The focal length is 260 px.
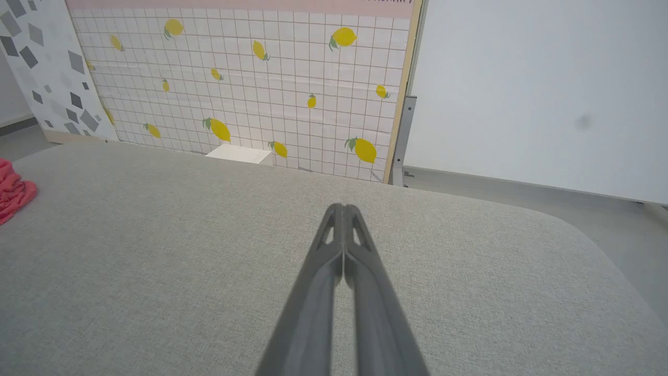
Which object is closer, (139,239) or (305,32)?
(139,239)

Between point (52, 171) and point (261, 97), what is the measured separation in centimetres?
61.8

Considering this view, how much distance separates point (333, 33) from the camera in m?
0.763

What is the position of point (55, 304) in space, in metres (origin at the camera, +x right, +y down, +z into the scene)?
(-0.263, 0.111, 0.226)

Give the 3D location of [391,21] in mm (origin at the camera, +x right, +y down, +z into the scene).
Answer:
(160, -467, 718)

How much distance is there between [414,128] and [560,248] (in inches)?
30.14

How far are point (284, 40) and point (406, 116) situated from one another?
0.502 metres

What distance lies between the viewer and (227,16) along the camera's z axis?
2.619 ft

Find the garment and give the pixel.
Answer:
(13, 190)

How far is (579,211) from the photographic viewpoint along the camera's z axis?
1014 mm

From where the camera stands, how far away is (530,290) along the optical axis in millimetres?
272

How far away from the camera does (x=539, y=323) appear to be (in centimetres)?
24.2

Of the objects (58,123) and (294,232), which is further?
(58,123)

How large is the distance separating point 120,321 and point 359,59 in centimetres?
80.7

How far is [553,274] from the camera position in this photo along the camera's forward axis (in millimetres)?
294

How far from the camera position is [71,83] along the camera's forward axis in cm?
106.0

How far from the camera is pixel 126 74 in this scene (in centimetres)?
98.6

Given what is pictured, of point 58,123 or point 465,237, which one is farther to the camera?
point 58,123
